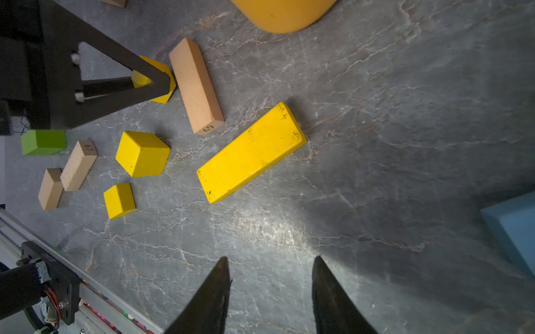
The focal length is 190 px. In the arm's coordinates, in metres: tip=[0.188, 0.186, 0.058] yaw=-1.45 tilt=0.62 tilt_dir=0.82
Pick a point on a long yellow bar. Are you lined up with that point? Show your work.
Long yellow bar: at (251, 153)
Where the gripper would land if lowered straight down: (296, 236)
Offset right in the image ~ -0.029 m
Offset up in the image ~ 0.057 m
Image right, in the arm's axes = (cos(yaw), sin(yaw)) = (cos(-1.45), sin(-1.45)) = (0.121, -0.993)
Image up, in the arm's axes = (-sin(yaw), cos(yaw)) = (0.993, 0.121)
Move = offset right * image right + offset up * image up = -0.029 * (0.121, -0.993) + 0.057 * (0.993, 0.121) = (0.053, 0.036) m
New position = tip + move = (0.188, 0.186) + (0.053, 0.036) = (0.241, 0.222) m
Distance to move = sqrt(0.053**2 + 0.036**2) = 0.064 m
Lined up (within 0.02 m)? 0.064 >= 0.02, so no
